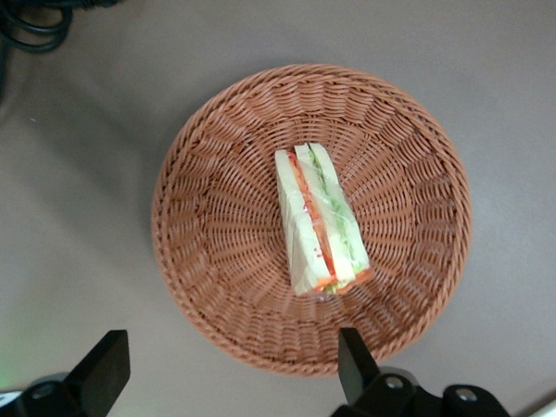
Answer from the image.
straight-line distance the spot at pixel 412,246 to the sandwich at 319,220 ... 14 cm
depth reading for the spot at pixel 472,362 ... 40 cm
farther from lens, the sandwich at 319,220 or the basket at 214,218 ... the basket
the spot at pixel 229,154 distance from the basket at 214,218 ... 7 cm
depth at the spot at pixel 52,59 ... 36 cm
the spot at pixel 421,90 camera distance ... 35 cm
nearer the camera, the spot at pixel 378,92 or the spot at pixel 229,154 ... the spot at pixel 378,92
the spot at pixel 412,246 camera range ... 37 cm
